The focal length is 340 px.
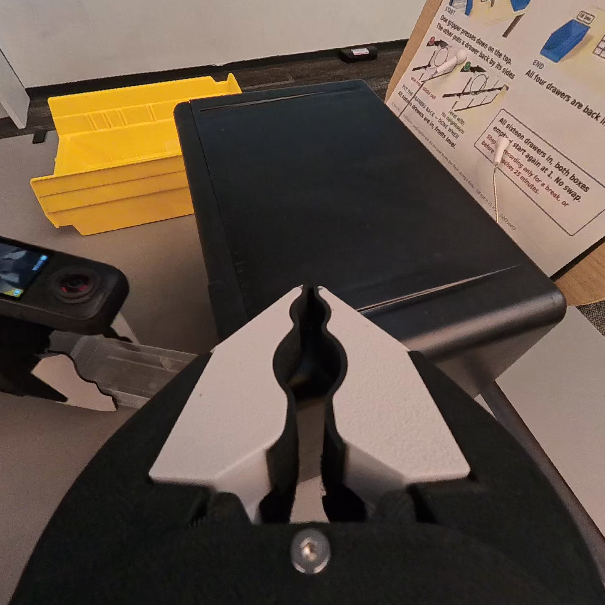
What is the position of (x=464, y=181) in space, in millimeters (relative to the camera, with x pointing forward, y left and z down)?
(314, -155, -113)

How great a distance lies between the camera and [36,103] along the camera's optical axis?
7.814 feet

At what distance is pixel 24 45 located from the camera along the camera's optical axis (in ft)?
7.279

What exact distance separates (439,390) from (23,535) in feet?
1.242

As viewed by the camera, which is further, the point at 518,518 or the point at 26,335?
the point at 26,335

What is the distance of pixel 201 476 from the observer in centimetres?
6.4

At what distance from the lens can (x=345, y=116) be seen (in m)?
0.257

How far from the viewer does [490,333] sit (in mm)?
151

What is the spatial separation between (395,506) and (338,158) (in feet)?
0.698

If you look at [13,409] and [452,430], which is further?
[13,409]

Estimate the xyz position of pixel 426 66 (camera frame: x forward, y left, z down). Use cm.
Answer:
(35.6, -13.2, -24.5)

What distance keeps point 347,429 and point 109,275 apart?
0.641 feet

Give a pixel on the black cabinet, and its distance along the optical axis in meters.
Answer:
(348, 194), 0.202 meters

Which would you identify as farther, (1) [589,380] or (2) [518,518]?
(1) [589,380]

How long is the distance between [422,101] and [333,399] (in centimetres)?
38.3

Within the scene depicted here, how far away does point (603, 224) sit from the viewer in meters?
0.221

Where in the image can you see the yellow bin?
(119, 164)

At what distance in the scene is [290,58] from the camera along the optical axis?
106.47 inches

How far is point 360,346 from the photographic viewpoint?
3.82 inches
